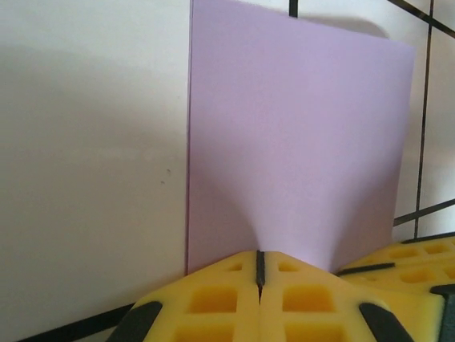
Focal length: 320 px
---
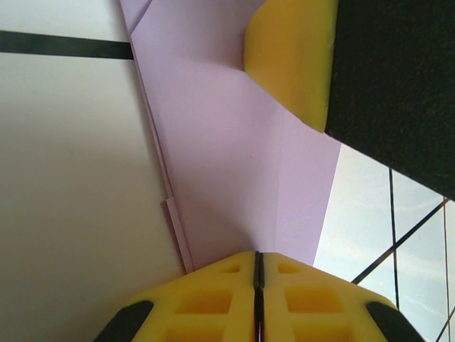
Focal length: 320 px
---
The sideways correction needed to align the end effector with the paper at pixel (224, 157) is 1.0 cm to the left.
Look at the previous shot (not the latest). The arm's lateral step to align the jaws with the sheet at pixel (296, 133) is 1.1 cm to the right.
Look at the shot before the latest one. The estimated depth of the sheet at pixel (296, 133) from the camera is 9.3 cm.
